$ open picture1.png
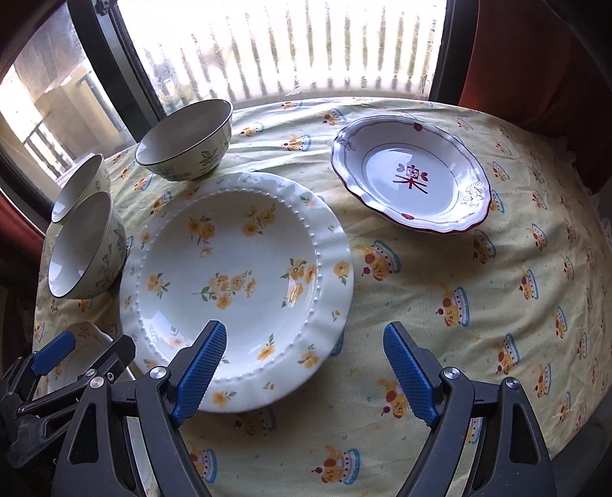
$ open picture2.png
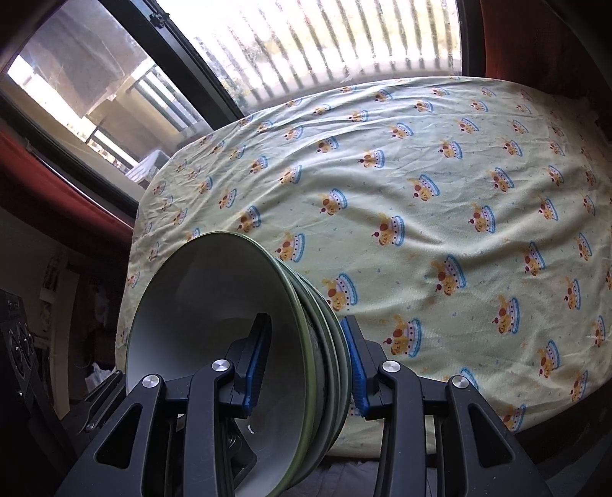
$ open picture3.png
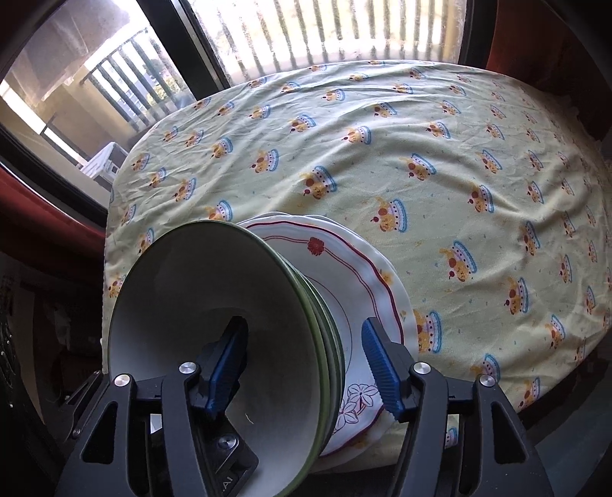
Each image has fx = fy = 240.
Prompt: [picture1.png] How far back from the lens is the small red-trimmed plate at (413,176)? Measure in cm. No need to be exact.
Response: 23

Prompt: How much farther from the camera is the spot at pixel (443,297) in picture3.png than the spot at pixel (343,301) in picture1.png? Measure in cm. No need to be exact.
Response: 3

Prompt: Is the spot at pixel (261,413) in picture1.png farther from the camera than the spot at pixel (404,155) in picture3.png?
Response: No.

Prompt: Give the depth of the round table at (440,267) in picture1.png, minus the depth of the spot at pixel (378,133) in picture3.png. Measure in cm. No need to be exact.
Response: -6

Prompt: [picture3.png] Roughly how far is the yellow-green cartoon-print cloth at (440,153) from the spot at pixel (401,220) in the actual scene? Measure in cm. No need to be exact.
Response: 11

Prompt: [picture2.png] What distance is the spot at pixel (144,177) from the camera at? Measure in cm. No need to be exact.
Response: 122

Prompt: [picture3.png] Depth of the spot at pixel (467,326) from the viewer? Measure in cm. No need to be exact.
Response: 17

